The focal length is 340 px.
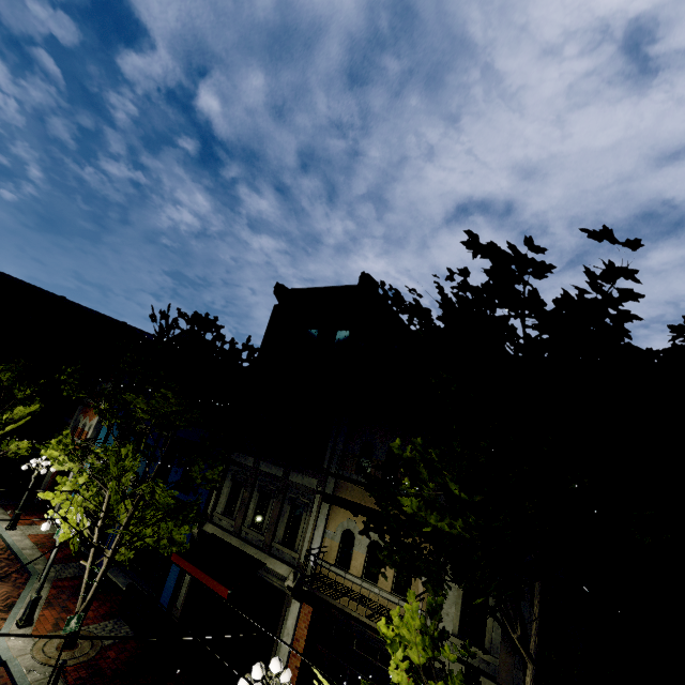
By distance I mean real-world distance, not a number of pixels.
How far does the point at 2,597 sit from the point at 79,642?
4.10 m

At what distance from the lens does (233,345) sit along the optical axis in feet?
49.0

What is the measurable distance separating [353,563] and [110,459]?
8.21 m

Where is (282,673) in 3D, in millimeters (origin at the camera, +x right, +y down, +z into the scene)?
(-1192, 6529, 6750)

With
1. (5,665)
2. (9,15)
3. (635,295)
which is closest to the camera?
(635,295)

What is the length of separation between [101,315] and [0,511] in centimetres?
1628

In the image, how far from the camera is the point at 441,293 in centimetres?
693

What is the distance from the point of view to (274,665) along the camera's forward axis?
6508 mm

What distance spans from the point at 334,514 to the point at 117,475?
717 centimetres

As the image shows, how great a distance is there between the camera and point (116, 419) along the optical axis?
1177 cm

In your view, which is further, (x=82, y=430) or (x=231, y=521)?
(x=82, y=430)

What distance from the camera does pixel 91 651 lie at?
10.7m

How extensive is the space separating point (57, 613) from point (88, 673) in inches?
135

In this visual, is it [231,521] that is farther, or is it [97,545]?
[231,521]

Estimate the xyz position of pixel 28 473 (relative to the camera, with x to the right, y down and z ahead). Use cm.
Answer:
(-2184, 912, 2381)

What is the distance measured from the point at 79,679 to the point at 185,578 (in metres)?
3.97

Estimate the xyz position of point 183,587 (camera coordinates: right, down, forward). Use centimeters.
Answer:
(-617, 949, 1330)

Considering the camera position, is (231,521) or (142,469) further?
(142,469)

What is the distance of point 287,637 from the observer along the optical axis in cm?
1026

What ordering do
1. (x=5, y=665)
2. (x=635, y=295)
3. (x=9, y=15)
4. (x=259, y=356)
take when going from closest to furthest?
(x=635, y=295)
(x=5, y=665)
(x=259, y=356)
(x=9, y=15)

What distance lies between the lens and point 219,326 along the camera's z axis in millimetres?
11938

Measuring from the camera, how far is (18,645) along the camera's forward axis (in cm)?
1019

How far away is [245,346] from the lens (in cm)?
1518
